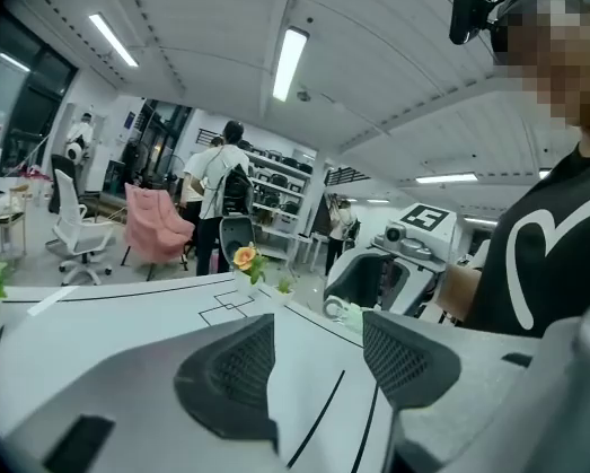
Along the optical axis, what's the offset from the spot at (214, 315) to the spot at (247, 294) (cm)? about 13 cm
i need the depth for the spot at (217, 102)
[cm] about 295 cm
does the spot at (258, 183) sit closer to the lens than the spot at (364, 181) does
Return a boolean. true
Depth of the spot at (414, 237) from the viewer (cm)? about 19 cm
